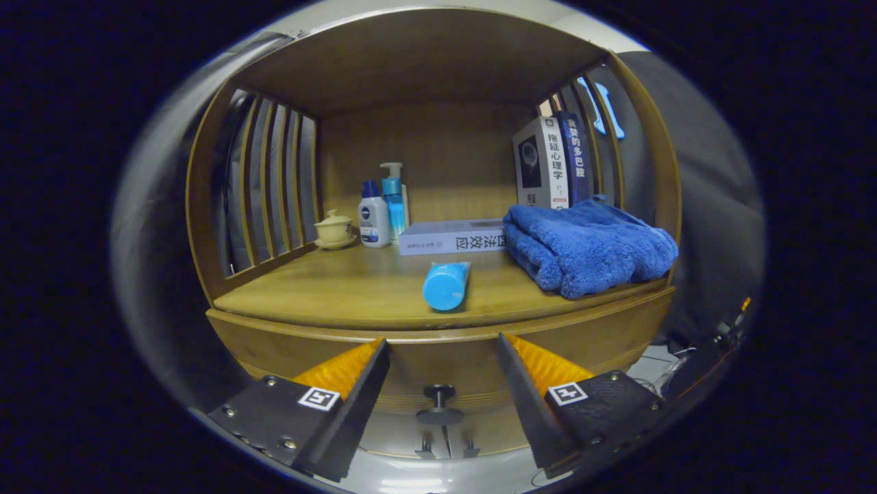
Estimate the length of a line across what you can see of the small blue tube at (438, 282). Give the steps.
Real size ≈ 3.1 cm
Opposite edges: (424, 280), (464, 288)
Size in the image = sqrt((464 - 424)^2 + (288 - 280)^2) = 41 px
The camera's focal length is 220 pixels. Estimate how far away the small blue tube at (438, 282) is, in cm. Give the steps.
Distance = focal length * real size / size in the image = 220 * 3.1 / 41 = 16.6 cm
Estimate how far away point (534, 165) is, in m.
0.38
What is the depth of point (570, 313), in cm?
16.5
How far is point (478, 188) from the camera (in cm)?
49.6
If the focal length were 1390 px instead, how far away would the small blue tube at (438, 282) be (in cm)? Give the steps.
Distance = focal length * real size / size in the image = 1390 * 3.1 / 41 = 105.1 cm
